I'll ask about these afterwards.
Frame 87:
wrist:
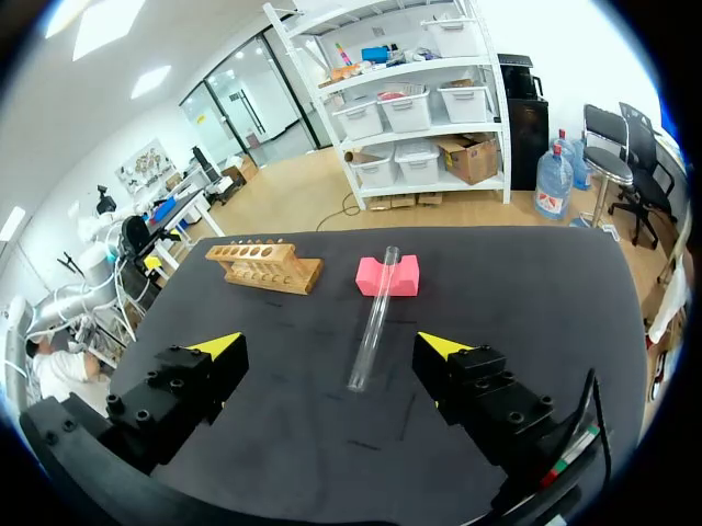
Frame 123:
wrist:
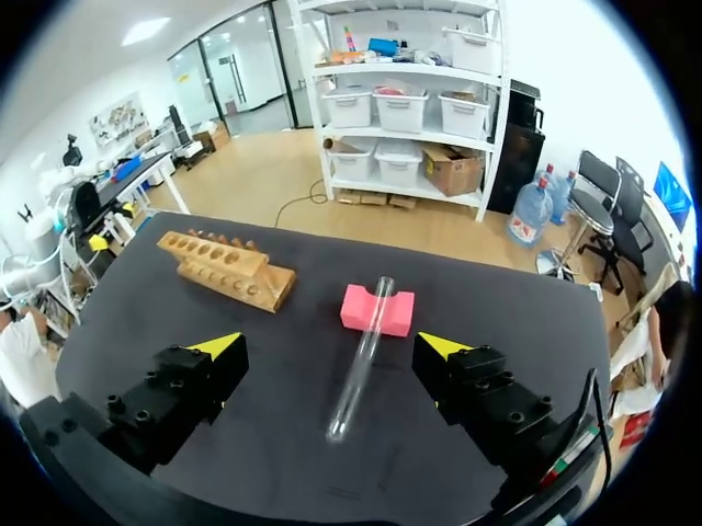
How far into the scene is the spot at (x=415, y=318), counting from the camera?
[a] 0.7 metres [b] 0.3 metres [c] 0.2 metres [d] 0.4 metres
b
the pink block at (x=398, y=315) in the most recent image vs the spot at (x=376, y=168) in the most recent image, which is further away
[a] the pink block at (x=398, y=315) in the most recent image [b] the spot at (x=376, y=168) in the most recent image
b
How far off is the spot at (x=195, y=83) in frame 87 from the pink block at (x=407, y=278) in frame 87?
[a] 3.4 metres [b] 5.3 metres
b
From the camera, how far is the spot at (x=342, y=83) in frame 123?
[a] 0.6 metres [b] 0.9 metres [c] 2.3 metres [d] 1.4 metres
d
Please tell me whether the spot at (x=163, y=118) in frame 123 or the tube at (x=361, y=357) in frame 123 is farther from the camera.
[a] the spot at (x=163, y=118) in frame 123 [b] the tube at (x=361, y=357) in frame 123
a
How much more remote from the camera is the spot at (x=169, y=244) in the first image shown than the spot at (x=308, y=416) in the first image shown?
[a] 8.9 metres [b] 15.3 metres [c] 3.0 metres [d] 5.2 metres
c
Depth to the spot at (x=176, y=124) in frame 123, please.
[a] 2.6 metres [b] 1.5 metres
a
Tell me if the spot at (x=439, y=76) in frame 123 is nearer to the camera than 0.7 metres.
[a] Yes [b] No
b
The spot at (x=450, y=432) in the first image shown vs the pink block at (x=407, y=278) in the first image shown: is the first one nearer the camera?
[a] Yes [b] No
a
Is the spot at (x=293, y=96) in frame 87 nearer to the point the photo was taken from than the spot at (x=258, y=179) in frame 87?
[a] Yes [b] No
a
